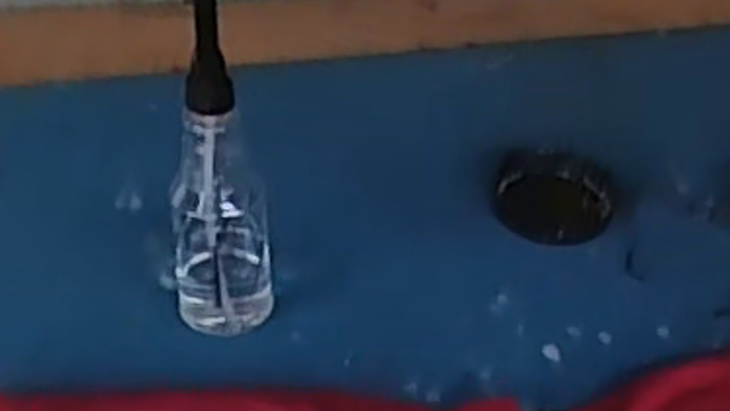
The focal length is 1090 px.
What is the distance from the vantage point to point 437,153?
1.002 m

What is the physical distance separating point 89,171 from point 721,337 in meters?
0.545

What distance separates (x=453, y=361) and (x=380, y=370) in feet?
0.181

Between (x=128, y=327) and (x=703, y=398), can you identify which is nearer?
(x=703, y=398)

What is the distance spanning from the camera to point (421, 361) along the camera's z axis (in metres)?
0.799

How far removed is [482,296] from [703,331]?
17.8cm

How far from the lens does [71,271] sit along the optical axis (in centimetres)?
88.0

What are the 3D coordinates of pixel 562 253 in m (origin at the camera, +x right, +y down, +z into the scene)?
(0.166, 0.040, 0.903)

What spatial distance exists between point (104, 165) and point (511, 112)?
389 mm

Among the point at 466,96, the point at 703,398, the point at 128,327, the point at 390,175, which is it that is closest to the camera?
the point at 703,398

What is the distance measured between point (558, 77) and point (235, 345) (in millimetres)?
508

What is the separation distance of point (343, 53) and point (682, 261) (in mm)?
438

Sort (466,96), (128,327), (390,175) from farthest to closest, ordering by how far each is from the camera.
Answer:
(466,96)
(390,175)
(128,327)

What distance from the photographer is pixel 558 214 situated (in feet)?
3.080

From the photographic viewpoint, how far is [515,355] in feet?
2.667

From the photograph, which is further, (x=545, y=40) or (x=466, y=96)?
(x=545, y=40)

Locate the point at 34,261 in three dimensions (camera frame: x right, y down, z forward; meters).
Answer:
(-0.255, 0.045, 0.885)

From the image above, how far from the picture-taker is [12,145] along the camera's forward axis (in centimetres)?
99.3

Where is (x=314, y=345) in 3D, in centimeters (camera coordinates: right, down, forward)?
(-3.7, 10.3, 80.7)

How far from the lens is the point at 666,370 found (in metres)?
0.802

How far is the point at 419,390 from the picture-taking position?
779 mm

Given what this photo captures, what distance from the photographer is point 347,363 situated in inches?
31.32
